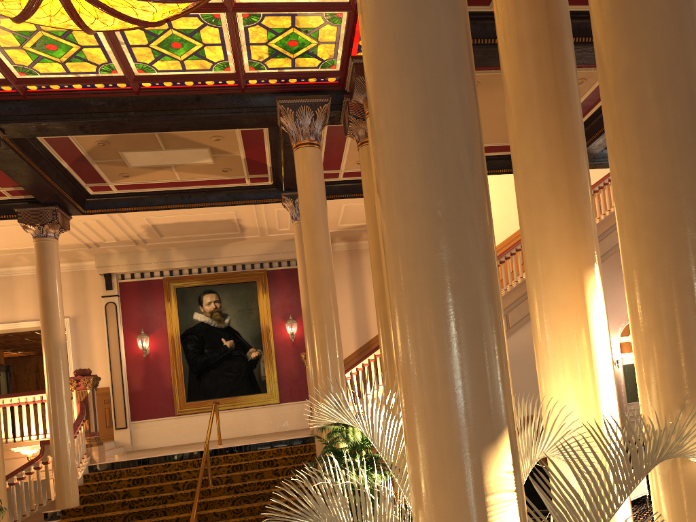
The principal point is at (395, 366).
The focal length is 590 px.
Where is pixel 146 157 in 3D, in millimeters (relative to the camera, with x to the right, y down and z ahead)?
(-3846, -3201, 9053)

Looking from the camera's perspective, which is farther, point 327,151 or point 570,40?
point 327,151

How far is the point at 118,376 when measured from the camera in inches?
564

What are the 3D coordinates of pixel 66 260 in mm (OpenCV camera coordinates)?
(-8012, -2566, 14358)

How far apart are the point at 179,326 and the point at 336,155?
6999mm

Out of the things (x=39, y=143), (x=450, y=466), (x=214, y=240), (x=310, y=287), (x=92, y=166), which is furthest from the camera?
(x=214, y=240)

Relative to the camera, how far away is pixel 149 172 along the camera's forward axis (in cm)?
963

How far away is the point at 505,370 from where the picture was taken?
176 centimetres

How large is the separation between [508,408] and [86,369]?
11037mm

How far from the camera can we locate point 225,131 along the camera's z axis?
28.0 ft

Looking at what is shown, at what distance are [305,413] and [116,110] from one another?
9.09m

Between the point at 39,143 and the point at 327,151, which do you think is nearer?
the point at 39,143

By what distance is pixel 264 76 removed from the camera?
23.5 feet

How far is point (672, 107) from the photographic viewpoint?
1.86m

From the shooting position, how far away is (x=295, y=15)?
615 centimetres

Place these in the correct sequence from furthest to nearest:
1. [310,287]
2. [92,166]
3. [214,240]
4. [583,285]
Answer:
1. [214,240]
2. [92,166]
3. [310,287]
4. [583,285]

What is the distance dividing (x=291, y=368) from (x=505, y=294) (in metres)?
5.87

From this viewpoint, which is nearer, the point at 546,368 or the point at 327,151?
the point at 546,368

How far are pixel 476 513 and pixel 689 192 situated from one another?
1190mm

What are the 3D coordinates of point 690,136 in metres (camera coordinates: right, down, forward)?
(0.92, -0.72, 1.86)

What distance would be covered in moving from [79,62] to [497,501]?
23.6 feet

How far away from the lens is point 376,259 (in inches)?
293

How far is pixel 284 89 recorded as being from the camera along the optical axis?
749 centimetres
